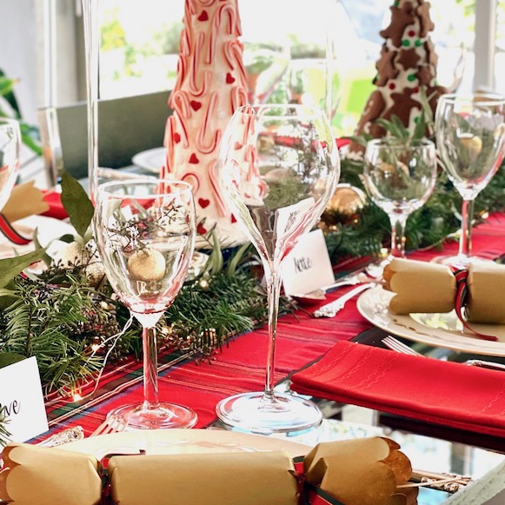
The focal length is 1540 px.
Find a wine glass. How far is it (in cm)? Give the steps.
Pixel: (272, 222)
Endpoints: (267, 433), (281, 104)
Span in the image = sqrt((281 - 267)^2 + (433 - 104)^2) = 329 px
True span: about 23.4 cm
Distance = focal length * true span / span in the image = 1540 * 23.4 / 329 = 109.5 cm
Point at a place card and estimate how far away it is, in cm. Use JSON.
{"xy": [13, 403], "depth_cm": 106.1}
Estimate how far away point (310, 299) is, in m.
1.38
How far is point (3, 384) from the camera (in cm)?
105.4
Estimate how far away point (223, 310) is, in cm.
124.4
